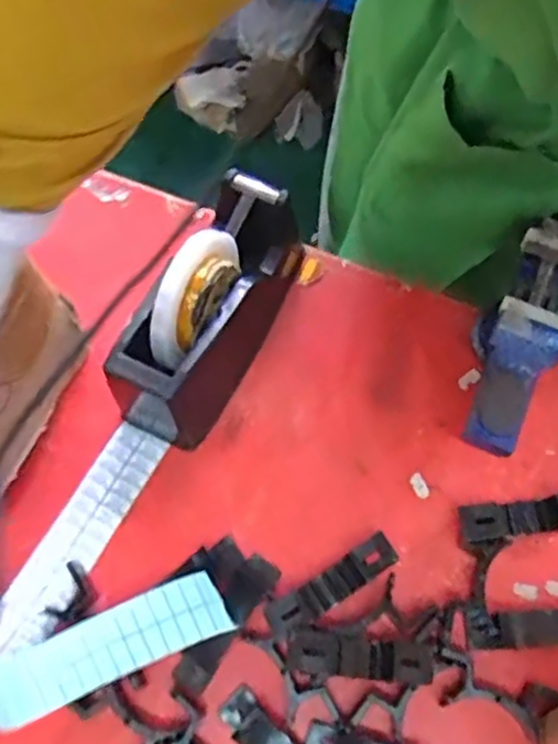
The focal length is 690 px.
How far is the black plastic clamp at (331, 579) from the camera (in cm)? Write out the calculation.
Edge pixels: (269, 626), (391, 546)
Actual size ≈ 10.6 cm
Size in pixels = √((391 - 269)² + (626 - 546)²) = 146 px
Depth = focal length × actual size / size in pixels = 690 × 10.6 / 146 = 50.1 cm
